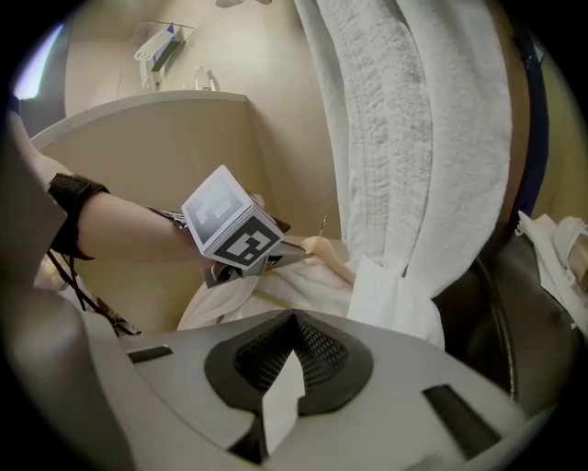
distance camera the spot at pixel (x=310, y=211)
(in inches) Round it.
19 in
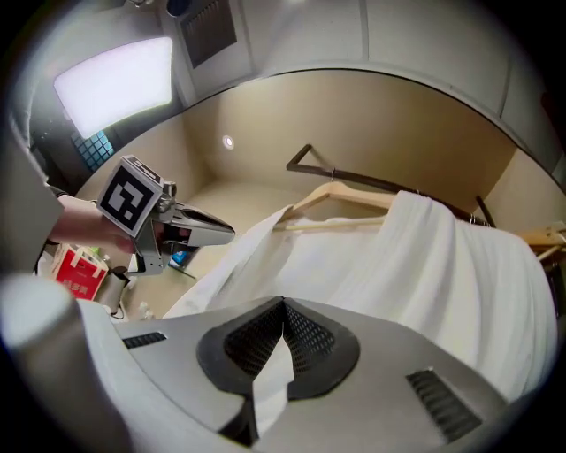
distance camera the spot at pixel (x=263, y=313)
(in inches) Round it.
3 in
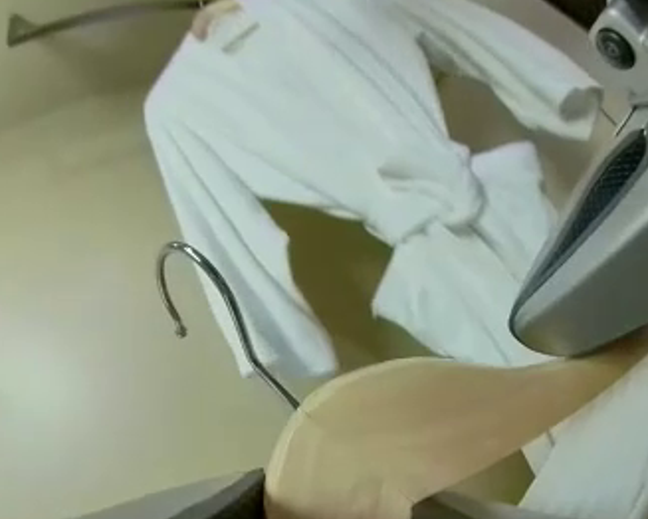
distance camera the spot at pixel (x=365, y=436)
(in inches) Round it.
4 in
